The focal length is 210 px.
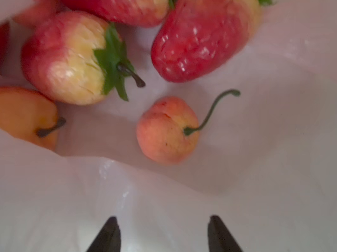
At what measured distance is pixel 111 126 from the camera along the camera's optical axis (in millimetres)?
158

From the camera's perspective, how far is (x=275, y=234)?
0.532 feet

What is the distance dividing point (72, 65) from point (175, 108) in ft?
0.224

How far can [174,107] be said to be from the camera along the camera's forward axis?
5.67 inches

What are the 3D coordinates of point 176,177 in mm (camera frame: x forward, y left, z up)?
(160, -6, -34)

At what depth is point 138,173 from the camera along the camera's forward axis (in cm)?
15.9

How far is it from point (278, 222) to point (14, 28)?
0.238 meters

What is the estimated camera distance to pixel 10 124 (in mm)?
125

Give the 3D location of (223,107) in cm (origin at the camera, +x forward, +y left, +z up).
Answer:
(16.0, -4.1, 1.3)

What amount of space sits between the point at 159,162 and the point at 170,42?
0.073 meters

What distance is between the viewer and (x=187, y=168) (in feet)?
0.524

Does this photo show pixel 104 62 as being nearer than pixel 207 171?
Yes

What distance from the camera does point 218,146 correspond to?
160mm

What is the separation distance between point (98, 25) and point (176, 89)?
0.222 feet

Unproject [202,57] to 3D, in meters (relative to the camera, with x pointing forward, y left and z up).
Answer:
(0.128, -0.021, 0.040)

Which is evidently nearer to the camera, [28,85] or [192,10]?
[192,10]

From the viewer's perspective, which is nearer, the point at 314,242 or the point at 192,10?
the point at 192,10

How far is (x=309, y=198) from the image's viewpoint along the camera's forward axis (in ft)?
0.535

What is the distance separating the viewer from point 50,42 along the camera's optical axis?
0.119 meters

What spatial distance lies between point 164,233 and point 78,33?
137 mm

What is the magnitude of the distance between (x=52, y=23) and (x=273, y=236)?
199mm
